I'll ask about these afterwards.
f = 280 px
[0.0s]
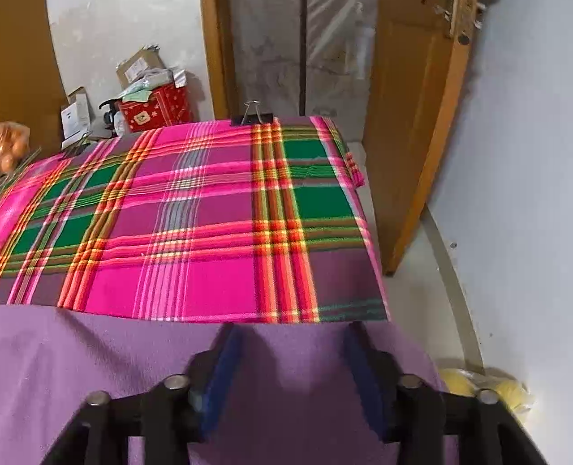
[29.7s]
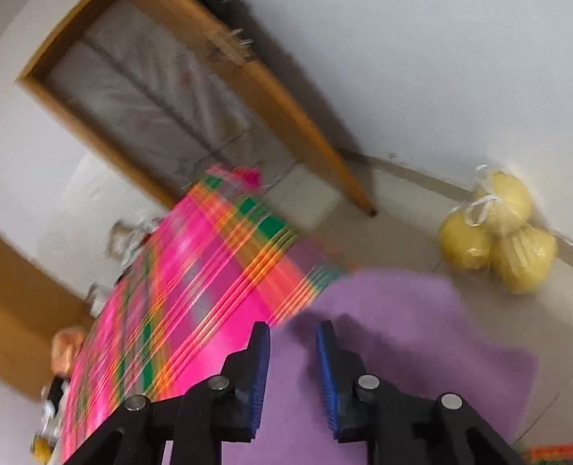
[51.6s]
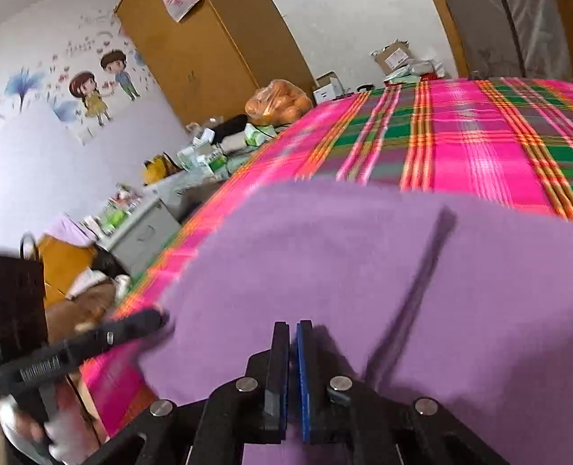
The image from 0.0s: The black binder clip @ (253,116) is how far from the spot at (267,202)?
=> 159 mm
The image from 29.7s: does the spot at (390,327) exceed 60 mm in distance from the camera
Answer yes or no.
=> Yes
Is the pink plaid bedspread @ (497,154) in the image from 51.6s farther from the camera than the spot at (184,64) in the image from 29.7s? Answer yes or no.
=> No
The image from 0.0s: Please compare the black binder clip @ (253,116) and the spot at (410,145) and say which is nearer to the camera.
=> The black binder clip @ (253,116)
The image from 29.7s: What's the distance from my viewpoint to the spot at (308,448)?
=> 89 mm
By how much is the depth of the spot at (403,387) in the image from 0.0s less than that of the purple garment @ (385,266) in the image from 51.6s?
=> 71 mm
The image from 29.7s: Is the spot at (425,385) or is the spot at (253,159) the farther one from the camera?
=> The spot at (253,159)
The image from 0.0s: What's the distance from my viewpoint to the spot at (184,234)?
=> 171 mm
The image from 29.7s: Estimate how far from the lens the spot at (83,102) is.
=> 1318 mm
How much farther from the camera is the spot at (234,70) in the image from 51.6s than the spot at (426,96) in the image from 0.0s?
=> 661 mm
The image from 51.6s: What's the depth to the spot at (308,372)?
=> 84 mm
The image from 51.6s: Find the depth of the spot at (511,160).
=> 185 mm
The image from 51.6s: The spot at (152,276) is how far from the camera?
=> 311 mm
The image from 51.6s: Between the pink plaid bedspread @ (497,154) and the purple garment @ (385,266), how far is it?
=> 190 mm
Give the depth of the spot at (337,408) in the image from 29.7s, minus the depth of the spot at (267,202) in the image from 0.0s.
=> -126 mm
